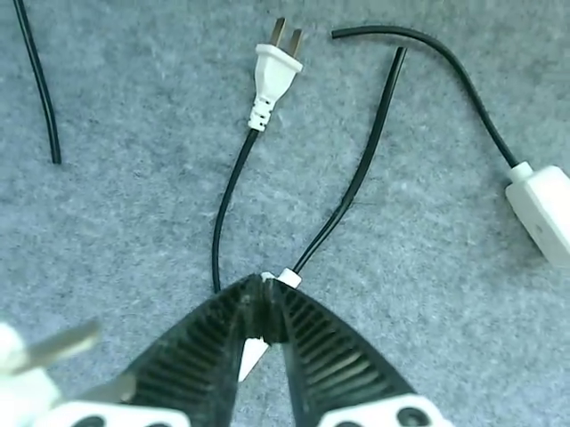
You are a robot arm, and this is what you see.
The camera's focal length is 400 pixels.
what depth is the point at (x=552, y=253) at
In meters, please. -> 0.204 meters
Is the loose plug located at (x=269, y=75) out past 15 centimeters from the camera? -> yes
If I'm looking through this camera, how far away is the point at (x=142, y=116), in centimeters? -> 21.7 centimeters
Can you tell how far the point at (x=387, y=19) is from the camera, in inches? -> 8.7 inches
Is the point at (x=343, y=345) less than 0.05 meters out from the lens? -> no
